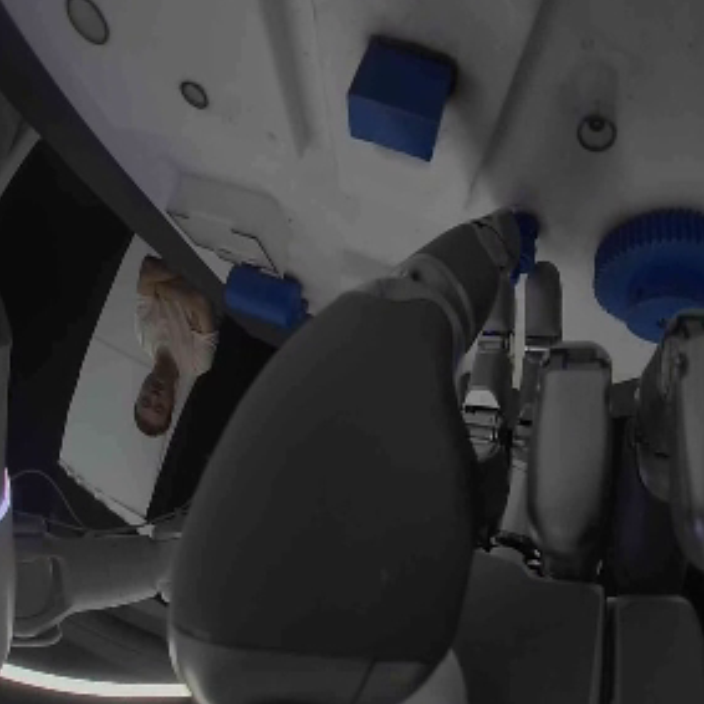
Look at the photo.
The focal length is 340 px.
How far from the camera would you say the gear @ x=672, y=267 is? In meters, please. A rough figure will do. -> 0.07 m or so.
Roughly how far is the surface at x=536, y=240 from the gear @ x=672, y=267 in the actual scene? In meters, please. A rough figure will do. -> Just about 0.05 m.
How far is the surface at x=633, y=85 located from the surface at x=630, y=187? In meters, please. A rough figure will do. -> Just about 0.03 m.
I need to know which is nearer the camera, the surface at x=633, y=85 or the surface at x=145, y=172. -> That would be the surface at x=633, y=85.
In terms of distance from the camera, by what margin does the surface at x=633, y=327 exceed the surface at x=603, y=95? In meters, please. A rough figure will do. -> Looks like 0.04 m.
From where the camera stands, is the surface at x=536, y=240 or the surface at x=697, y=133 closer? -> Closer: the surface at x=697, y=133
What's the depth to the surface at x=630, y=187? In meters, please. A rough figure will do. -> Maybe 0.07 m.
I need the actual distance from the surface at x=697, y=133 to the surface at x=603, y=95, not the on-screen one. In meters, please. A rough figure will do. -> Approximately 0.03 m.
